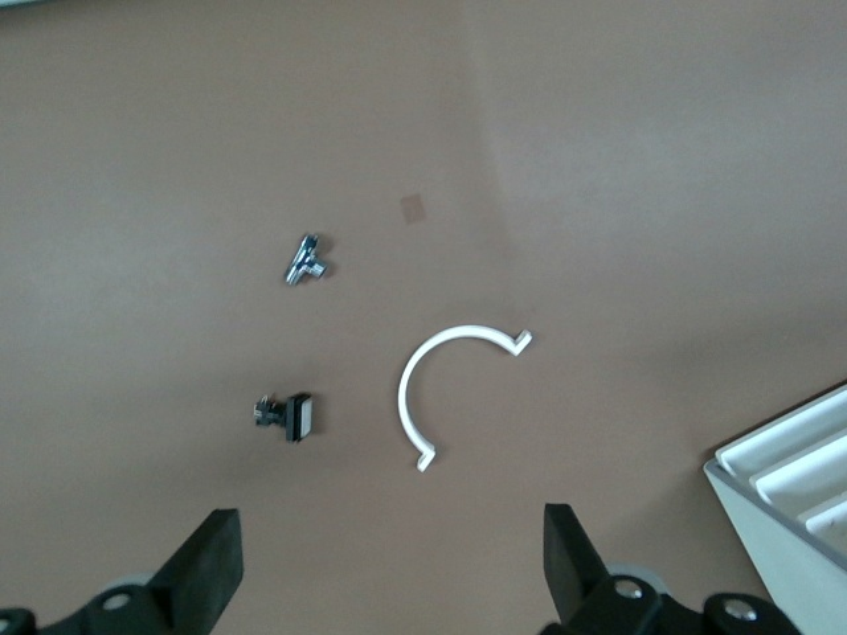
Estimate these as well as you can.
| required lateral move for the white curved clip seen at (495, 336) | right |
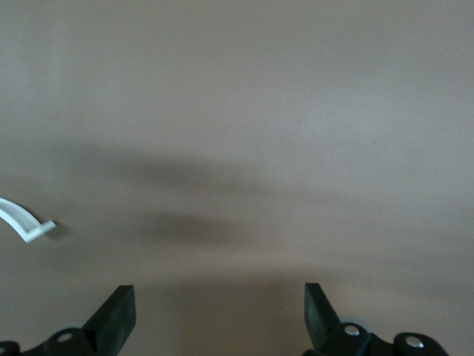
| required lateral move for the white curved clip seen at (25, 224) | left |
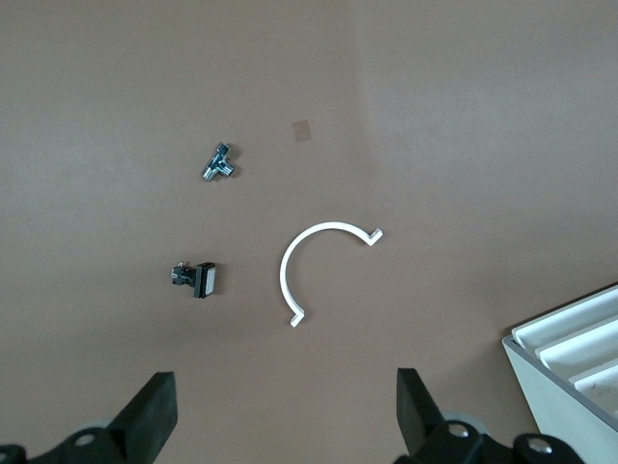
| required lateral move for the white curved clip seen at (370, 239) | right |
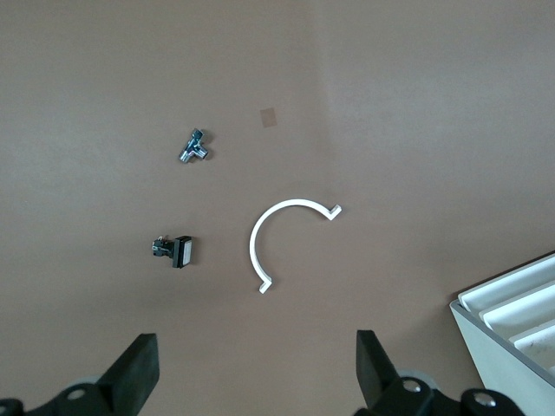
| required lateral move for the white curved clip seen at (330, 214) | right |
